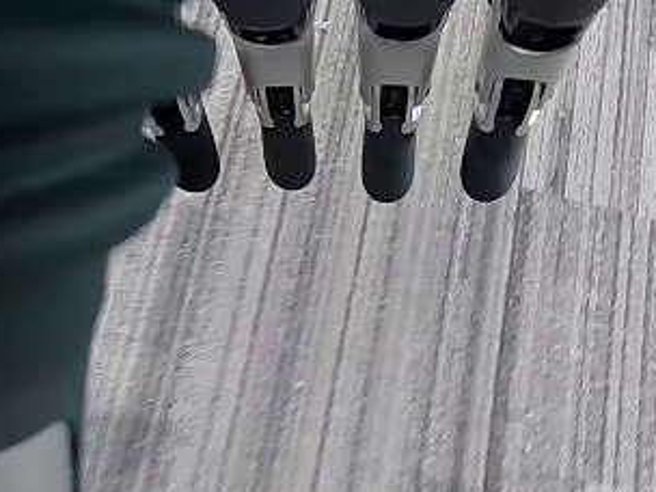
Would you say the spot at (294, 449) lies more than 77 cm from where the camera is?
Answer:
No.
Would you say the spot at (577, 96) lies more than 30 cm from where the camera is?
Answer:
Yes.
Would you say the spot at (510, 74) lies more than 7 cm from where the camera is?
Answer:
Yes.
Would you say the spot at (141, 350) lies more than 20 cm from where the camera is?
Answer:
Yes.
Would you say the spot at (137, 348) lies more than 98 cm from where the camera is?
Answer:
No.
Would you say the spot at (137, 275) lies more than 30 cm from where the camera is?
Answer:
Yes.
